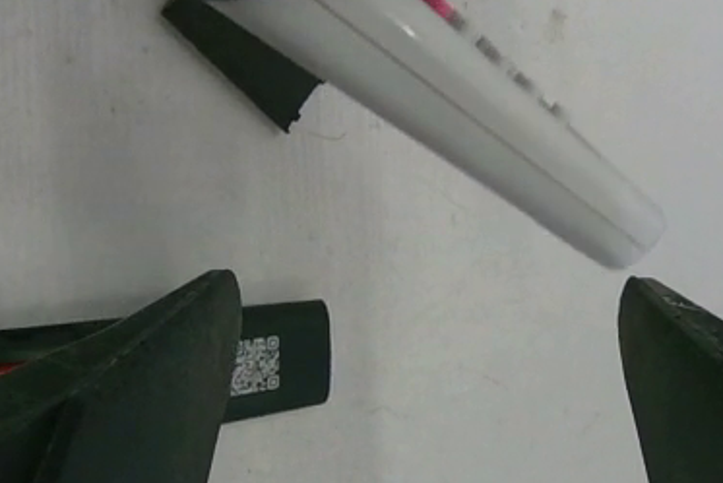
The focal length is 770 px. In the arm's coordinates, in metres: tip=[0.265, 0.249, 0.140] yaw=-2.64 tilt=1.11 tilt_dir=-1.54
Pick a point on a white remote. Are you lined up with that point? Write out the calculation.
White remote: at (340, 14)
Spot straight below the gripper: (145, 274)
Offset right in the image ≈ -0.046 m (measured in the arm's xy plane; from this camera angle, the point appears right of the landing spot)
Offset up in the image ≈ 0.038 m
Image right, in the arm's axes = (cos(yaw), sin(yaw)) = (cos(-2.64), sin(-2.64)) = (-0.877, -0.481)
Image up, in the arm's axes = (-sin(yaw), cos(yaw)) = (0.481, -0.877)
Move = offset right * image right + offset up * image up = -0.046 * (-0.877, -0.481) + 0.038 * (0.481, -0.877) = (0.059, -0.011) m
Goal = tip + move = (0.265, 0.249) + (0.059, -0.011) = (0.324, 0.238) m
Length of the move = sqrt(0.059^2 + (-0.011)^2) = 0.060 m
Lined up (within 0.02 m)? 0.060 >= 0.02, so no
